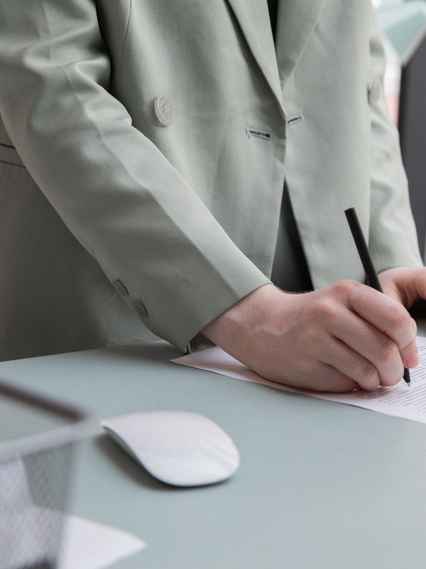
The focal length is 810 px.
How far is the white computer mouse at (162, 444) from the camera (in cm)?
56.0
